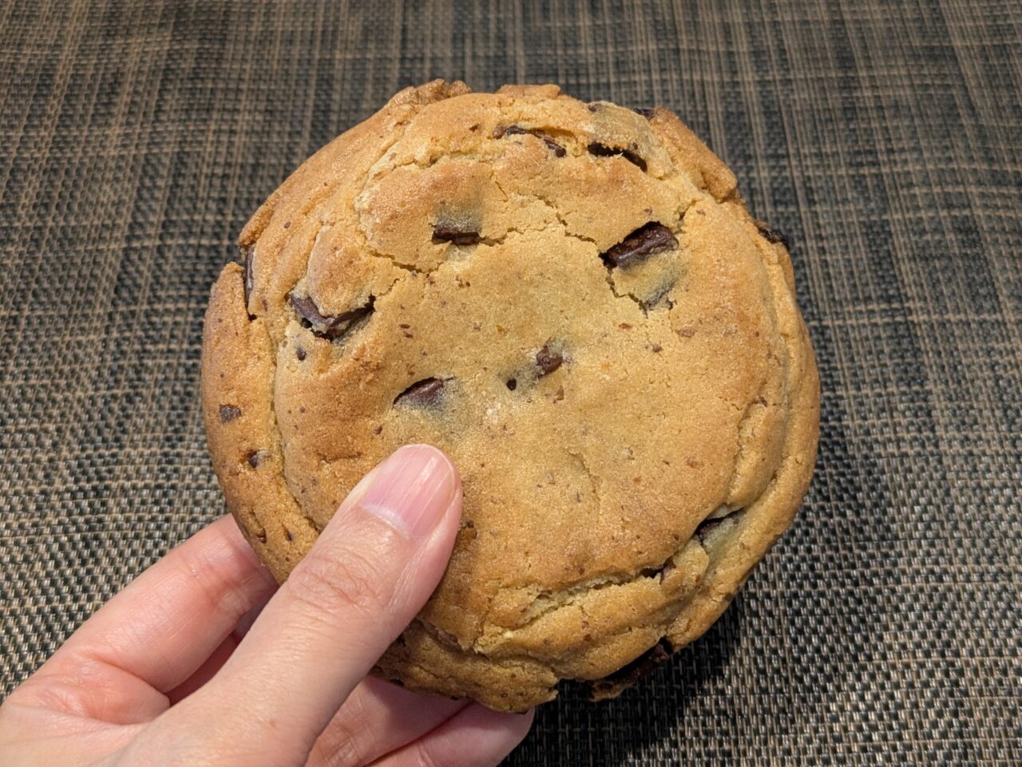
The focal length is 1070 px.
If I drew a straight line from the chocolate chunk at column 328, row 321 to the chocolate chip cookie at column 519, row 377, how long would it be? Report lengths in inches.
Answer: 1.4 inches
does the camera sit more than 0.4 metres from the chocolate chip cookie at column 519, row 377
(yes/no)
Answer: no
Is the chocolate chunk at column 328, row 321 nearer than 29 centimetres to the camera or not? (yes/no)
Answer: yes
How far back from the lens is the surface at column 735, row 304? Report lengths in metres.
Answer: 0.196 metres
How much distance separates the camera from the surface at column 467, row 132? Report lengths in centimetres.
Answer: 20.0 centimetres
